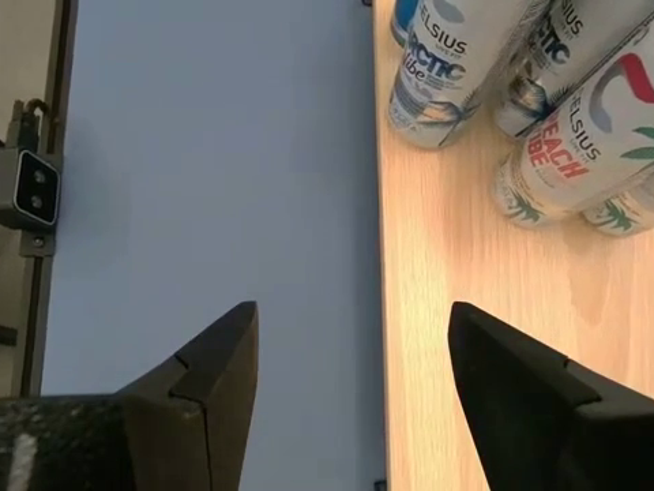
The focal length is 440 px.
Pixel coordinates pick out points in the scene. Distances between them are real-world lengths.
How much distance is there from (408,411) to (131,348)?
7.63 inches

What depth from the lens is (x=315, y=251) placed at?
1.104 feet

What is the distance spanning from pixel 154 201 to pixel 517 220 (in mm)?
262

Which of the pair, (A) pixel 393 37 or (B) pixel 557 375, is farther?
(A) pixel 393 37

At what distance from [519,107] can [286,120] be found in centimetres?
17.6

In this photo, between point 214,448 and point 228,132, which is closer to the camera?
point 214,448

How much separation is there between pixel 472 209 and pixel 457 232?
0.066ft

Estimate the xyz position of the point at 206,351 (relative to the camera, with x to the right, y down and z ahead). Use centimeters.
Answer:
(-2.1, 1.8, 7.6)

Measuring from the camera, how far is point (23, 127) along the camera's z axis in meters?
0.31

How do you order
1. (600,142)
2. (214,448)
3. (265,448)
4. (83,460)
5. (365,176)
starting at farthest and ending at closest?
(365,176) → (265,448) → (600,142) → (214,448) → (83,460)

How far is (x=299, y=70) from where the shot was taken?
14.82 inches

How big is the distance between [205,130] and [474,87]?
0.21m

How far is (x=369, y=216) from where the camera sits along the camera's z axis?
347mm

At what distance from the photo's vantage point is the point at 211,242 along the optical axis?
0.33 meters

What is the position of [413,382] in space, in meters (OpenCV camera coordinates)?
(0.053, 0.084, 0.272)

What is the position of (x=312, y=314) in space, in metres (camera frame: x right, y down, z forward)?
(-0.011, 0.050, 0.324)

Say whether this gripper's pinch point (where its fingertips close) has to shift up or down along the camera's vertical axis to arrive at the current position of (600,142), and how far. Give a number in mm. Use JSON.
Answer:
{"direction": "up", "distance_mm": 66}

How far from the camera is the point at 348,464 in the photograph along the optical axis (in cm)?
29.8

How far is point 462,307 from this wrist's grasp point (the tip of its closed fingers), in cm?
2.4

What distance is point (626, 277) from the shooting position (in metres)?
0.30

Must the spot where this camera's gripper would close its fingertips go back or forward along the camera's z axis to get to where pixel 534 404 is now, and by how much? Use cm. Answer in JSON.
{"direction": "back", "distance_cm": 3.8}

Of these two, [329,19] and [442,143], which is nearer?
[442,143]

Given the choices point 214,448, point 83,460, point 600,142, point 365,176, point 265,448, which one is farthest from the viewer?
point 365,176

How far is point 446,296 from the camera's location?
285 mm

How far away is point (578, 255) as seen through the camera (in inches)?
11.74

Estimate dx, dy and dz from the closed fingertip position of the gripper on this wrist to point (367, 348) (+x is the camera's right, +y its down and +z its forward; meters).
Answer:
(0.020, 0.055, 0.210)

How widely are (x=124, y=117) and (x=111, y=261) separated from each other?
118 mm
